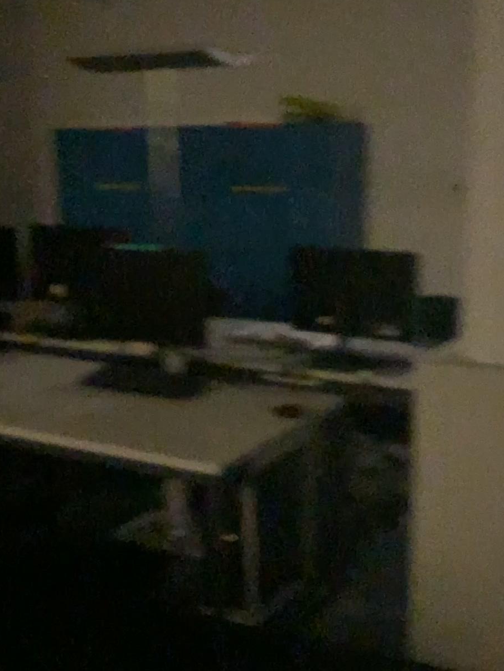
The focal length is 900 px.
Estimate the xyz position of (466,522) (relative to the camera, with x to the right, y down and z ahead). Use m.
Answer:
(0.63, 0.55, 2.63)

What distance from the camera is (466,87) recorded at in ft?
8.12

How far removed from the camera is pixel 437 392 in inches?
101

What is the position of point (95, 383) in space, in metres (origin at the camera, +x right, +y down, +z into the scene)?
(-0.57, 0.18, 3.27)

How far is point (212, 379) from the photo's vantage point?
338 centimetres

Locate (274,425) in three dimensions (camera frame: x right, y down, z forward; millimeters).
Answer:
(71, 285, 2828)

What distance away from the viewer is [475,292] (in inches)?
101

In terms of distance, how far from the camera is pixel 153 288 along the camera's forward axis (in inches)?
128

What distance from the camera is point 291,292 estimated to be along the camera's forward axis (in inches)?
142

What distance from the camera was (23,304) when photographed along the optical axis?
14.6ft

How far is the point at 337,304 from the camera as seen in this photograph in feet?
11.5

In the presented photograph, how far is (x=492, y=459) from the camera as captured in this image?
2.55 meters
